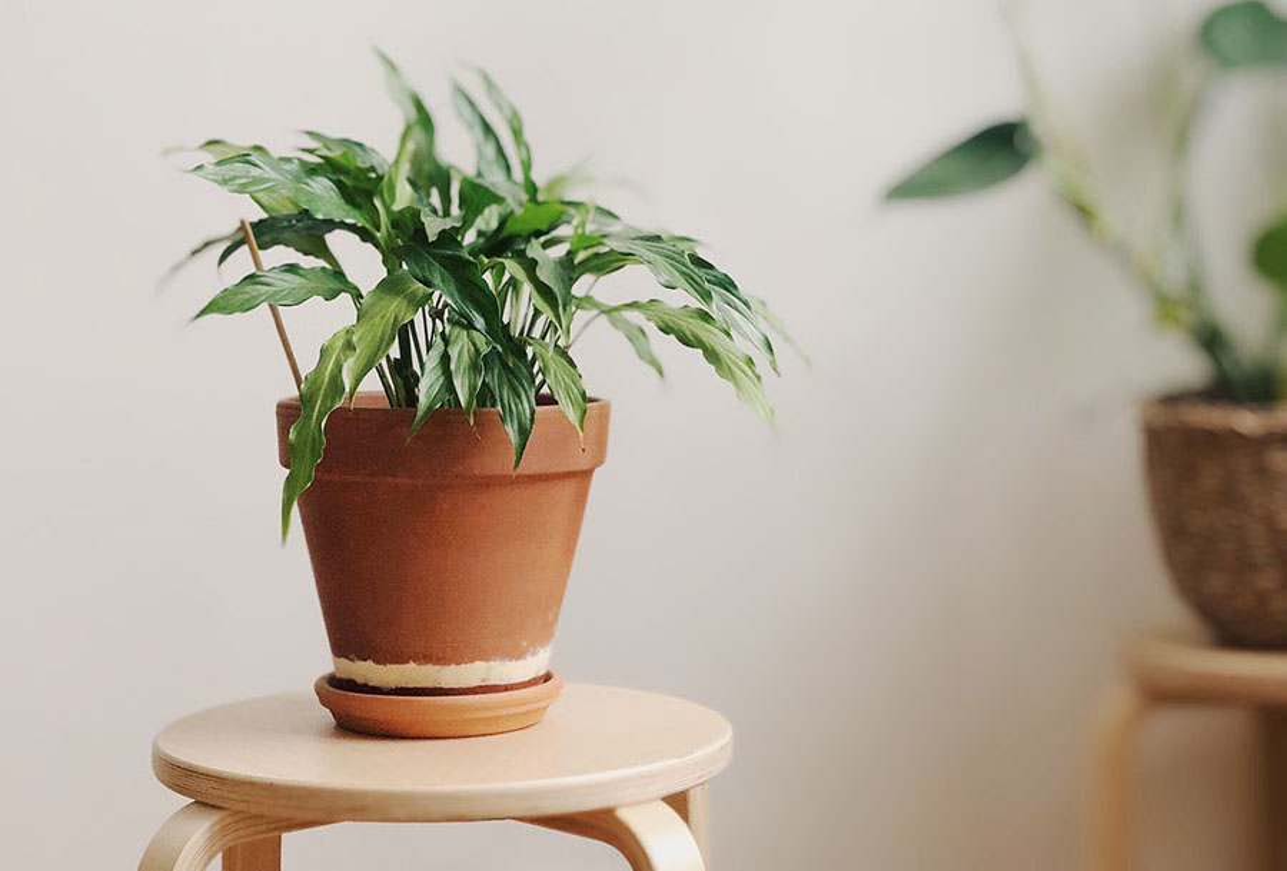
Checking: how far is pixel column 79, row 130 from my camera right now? 1.72m
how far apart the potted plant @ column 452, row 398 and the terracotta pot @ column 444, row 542 0.09m
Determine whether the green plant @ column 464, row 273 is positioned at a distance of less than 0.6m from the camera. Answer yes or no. no
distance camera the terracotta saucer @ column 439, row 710 1.35m
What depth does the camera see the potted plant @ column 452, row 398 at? 1.34m
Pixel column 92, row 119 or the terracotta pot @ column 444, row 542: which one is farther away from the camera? pixel column 92, row 119
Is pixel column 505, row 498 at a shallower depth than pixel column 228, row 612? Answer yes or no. yes
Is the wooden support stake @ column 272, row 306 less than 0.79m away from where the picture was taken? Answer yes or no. no
